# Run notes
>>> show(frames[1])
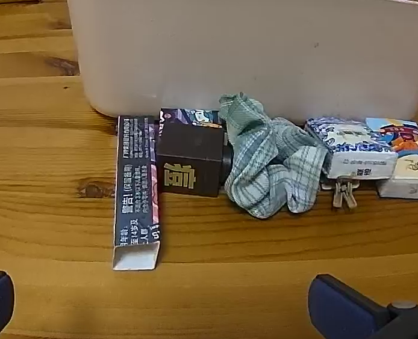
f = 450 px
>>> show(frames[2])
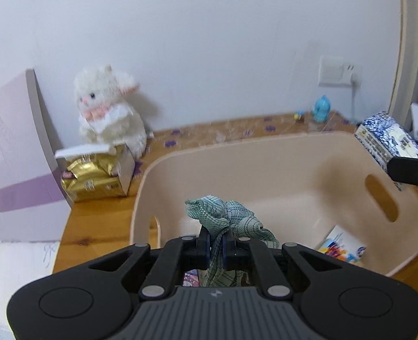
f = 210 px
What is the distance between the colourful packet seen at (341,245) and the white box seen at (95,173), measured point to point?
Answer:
0.425 metres
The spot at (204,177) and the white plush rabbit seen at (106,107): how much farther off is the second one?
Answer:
0.120 metres
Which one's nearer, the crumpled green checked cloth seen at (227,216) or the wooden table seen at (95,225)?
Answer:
the crumpled green checked cloth
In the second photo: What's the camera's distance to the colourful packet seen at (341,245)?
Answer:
0.235 metres
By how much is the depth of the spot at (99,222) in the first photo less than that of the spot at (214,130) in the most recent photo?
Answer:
0.274 metres
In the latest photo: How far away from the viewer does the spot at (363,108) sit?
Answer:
0.610 metres
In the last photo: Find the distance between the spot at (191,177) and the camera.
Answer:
0.280 metres
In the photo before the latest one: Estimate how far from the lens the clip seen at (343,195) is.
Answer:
0.278 metres
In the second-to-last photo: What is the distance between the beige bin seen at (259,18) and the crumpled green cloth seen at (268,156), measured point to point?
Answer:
0.085 metres
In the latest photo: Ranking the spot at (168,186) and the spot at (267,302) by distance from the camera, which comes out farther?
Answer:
the spot at (168,186)
